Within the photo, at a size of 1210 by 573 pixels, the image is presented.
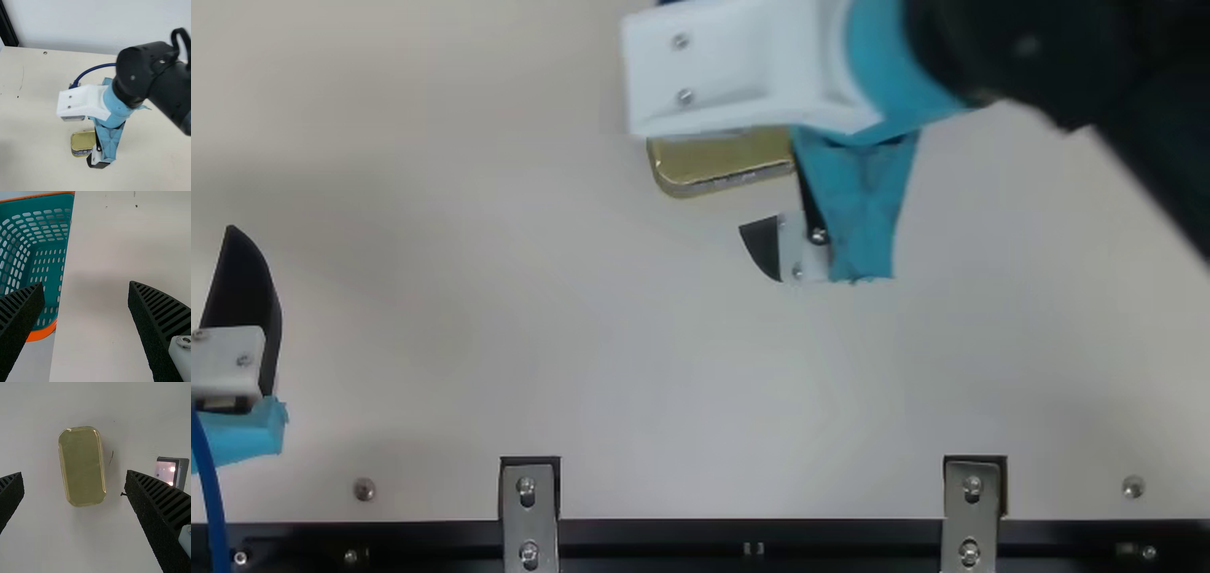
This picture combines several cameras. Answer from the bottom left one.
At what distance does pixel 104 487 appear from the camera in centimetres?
19.1

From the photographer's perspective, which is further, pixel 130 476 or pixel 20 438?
pixel 20 438

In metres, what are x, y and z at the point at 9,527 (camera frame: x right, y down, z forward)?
(-0.138, 0.081, 0.239)

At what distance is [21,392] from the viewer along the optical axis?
203mm

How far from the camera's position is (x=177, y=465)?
9.81 inches

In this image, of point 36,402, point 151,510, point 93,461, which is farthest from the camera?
point 36,402

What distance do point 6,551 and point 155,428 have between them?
0.30 metres

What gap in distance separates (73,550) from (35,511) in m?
0.09

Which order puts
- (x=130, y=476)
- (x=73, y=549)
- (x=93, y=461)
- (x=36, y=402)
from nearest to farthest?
(x=130, y=476) → (x=93, y=461) → (x=36, y=402) → (x=73, y=549)

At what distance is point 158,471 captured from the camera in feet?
0.81

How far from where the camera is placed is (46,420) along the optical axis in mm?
214

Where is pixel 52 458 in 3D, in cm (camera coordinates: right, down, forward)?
(-6.4, -2.8, 22.5)

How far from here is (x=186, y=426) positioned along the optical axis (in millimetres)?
238

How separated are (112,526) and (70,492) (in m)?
0.11

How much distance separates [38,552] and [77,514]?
0.307 ft

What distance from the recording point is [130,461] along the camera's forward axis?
0.24m

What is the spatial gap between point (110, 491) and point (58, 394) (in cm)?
15.8

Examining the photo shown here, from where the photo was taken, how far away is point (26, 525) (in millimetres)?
241

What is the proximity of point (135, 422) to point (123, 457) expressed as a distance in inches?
2.09

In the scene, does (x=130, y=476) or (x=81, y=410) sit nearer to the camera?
(x=130, y=476)

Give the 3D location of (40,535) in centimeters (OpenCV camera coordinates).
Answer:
(-8.9, 9.4, 24.7)

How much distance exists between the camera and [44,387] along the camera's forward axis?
0.672 feet

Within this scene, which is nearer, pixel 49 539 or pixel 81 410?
pixel 81 410
